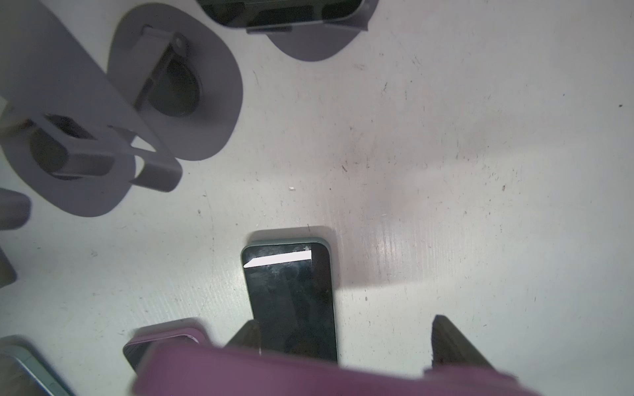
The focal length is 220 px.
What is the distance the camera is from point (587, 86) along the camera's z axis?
0.507ft

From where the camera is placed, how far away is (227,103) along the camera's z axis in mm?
150

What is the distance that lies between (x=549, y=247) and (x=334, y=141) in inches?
7.80

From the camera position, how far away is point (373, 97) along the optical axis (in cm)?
15.2

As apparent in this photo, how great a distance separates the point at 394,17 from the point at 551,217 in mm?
186

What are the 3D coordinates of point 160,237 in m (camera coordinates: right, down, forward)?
(-0.142, 0.021, 0.175)

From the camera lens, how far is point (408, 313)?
0.202m

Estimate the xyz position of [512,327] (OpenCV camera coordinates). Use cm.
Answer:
(16.3, 10.5, 21.0)

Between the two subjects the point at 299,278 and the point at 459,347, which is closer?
the point at 459,347

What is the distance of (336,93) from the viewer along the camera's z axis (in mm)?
151

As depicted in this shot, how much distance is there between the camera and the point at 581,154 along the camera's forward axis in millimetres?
167

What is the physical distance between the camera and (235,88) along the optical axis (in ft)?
0.484

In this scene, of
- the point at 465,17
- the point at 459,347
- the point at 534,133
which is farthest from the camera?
the point at 534,133

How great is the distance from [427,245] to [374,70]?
130mm

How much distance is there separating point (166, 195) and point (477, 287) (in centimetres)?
26.4

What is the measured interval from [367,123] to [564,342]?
0.277 metres

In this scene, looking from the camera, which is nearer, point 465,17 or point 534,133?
point 465,17

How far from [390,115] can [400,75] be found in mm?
25

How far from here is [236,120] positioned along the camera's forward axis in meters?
0.153

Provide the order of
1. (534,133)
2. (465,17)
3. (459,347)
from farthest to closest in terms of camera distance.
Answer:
(534,133)
(465,17)
(459,347)

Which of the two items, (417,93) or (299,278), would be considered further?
(299,278)

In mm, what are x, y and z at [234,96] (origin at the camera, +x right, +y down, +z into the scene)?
(-70, -71, 149)

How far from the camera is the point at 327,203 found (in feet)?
0.563
